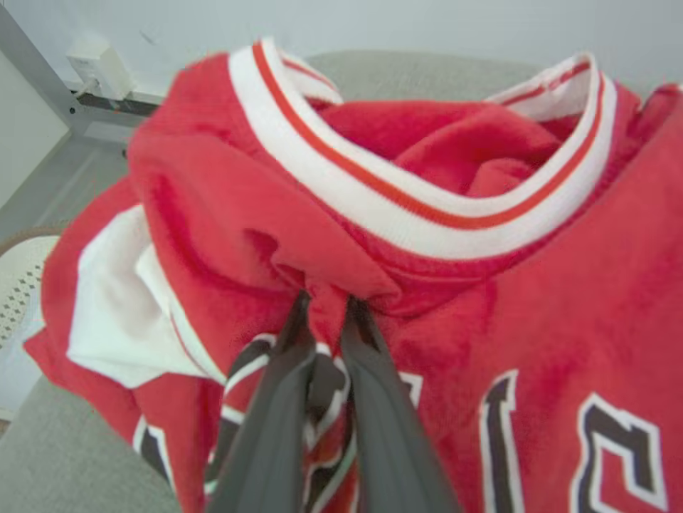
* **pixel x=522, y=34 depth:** 39.3 cm.
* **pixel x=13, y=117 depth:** 55.7 cm.
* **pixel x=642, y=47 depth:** 35.5 cm.
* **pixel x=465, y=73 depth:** 21.5 cm.
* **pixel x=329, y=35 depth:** 49.5 cm.
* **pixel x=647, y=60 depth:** 36.3 cm.
